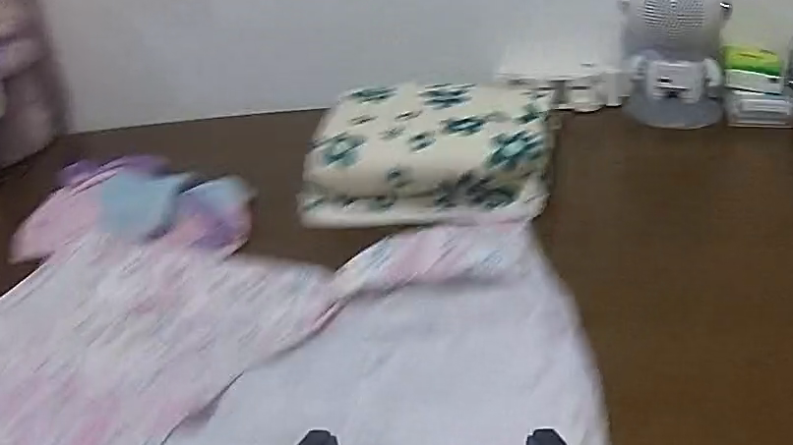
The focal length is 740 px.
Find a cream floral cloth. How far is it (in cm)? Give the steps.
Position in the image: (441, 146)
Endpoints: (310, 148), (550, 148)
Size in the image = 550 - 310 = 240 px
True size ≈ 15.7 cm
Depth = focal length × true size / size in the image = 740 × 15.7 / 240 = 48.4 cm
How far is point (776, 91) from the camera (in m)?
0.535
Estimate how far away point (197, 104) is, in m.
0.726
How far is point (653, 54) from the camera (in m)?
0.564
